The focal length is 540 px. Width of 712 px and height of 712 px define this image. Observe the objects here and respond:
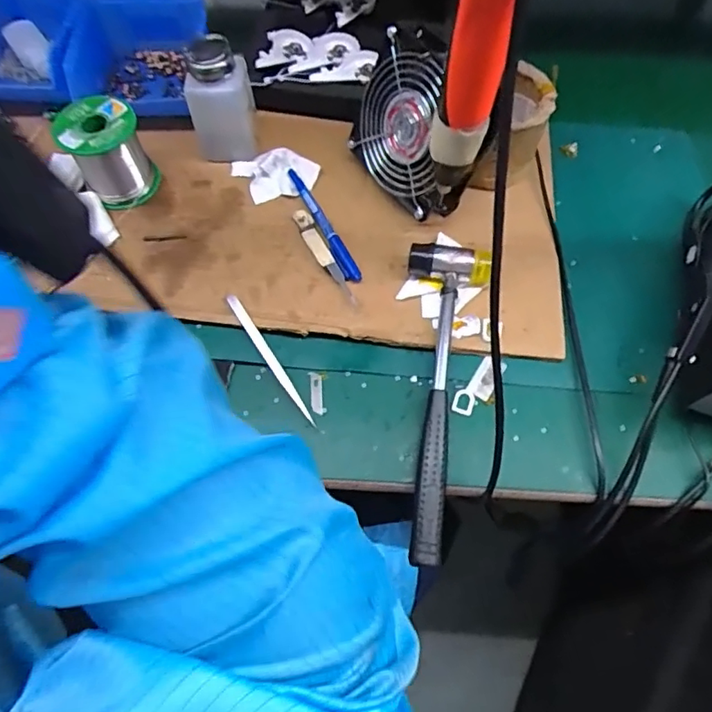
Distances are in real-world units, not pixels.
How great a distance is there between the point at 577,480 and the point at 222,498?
0.325 meters

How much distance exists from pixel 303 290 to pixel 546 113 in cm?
26.2

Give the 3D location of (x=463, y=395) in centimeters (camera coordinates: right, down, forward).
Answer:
(8.8, 3.2, 44.2)

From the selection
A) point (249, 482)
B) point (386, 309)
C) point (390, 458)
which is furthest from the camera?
point (386, 309)

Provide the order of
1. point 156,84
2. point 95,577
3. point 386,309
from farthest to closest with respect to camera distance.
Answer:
point 156,84, point 386,309, point 95,577

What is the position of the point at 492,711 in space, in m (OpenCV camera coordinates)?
(0.236, 0.618, 0.940)

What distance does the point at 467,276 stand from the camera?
466 mm

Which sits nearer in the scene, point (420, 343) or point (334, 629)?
point (334, 629)

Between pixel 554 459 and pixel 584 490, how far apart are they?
3.1cm

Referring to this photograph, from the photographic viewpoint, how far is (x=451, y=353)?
1.493 feet

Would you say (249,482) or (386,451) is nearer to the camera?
(249,482)

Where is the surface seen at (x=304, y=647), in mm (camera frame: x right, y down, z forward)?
(-18, 100, 185)

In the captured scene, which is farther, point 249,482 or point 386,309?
point 386,309

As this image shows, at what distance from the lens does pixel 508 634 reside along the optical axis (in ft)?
3.276

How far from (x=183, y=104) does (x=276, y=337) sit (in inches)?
9.88

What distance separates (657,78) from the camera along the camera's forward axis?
2.120ft

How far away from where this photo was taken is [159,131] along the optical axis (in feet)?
1.757

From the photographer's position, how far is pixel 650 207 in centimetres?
52.3

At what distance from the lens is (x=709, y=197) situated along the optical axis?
1.673 feet

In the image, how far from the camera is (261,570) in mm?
179

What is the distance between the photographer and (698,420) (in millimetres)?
429

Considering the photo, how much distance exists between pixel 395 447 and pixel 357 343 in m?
0.095

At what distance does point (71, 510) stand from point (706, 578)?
65.6cm
